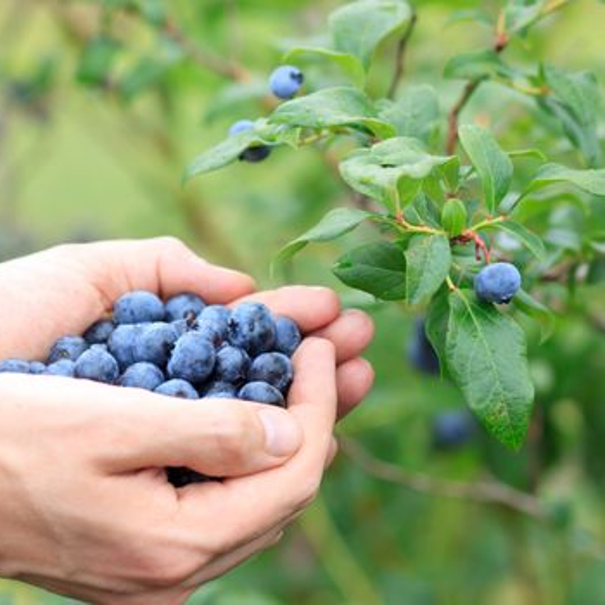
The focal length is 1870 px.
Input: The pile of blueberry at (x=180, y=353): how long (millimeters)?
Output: About 82 mm, I think.
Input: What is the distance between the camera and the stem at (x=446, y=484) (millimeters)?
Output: That's 735 mm.
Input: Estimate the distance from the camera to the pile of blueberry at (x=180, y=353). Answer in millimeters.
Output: I'd estimate 516 mm.
